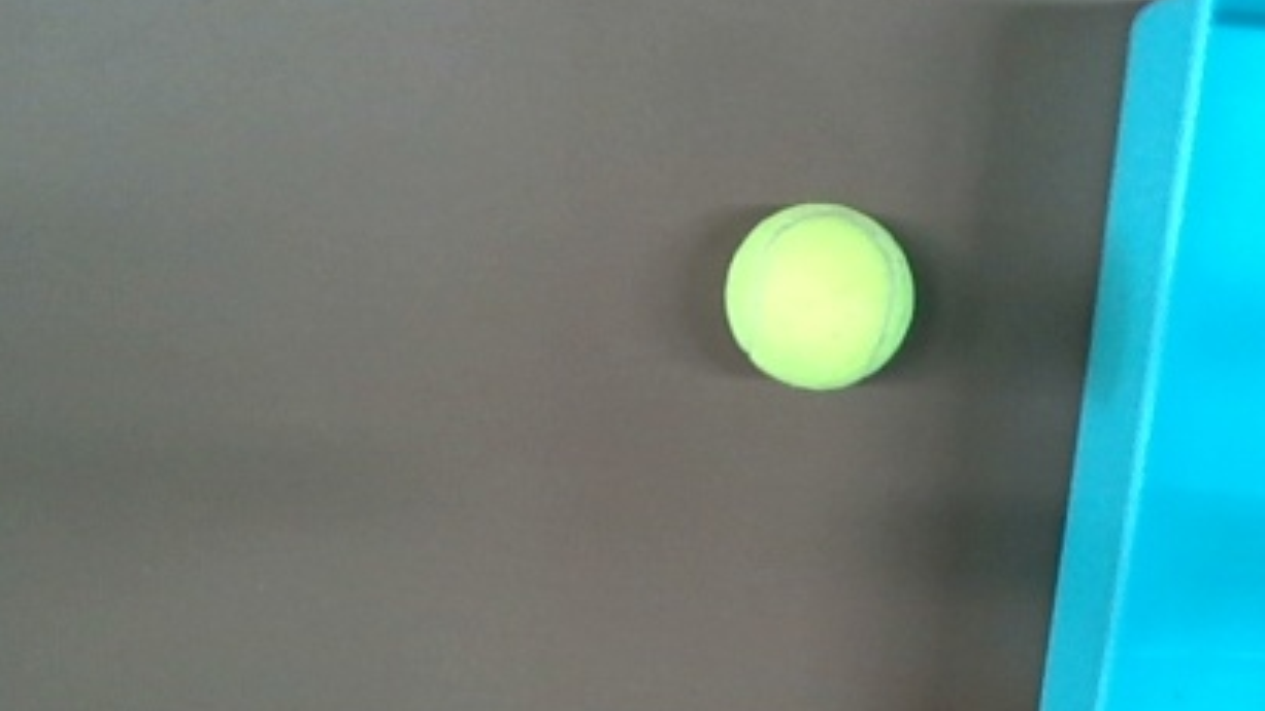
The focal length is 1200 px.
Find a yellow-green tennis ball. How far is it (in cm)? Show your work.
Position in the image: (821, 279)
Edge pixels: (725, 296), (913, 296)
Size in pixels = 913 - 725 = 188 px
True size ≈ 6.6 cm
Depth = focal length · true size / size in pixels = 1200 · 6.6 / 188 = 42.1 cm
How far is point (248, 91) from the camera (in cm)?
43.9
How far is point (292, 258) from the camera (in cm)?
45.5
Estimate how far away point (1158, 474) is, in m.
0.484
